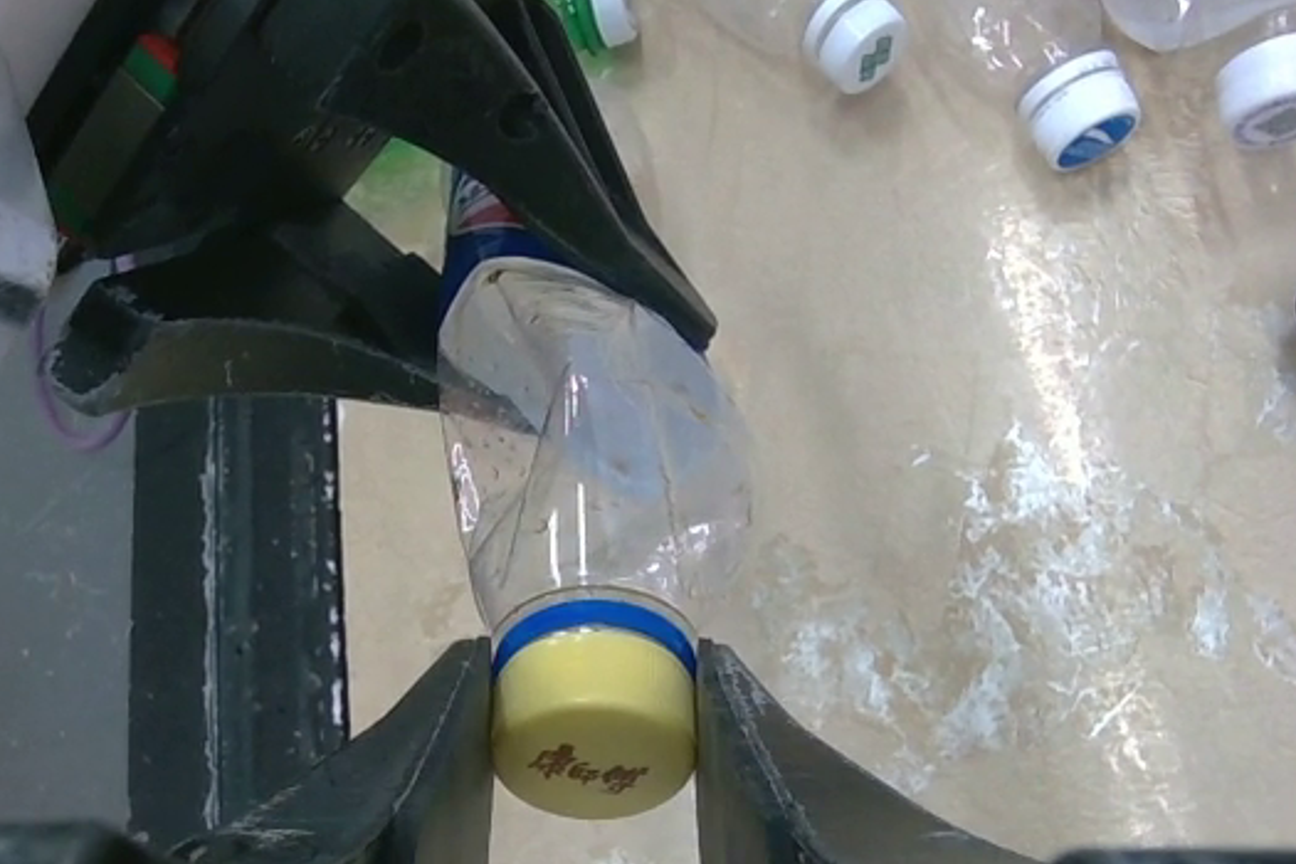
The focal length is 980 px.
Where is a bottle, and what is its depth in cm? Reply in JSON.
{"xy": [596, 435], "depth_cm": 15.3}
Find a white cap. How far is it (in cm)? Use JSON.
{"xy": [1287, 87], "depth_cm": 26.2}
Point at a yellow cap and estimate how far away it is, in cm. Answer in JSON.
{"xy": [596, 704], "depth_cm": 12.7}
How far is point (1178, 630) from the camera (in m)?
0.29
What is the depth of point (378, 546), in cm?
40.6
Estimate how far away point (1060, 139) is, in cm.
30.7
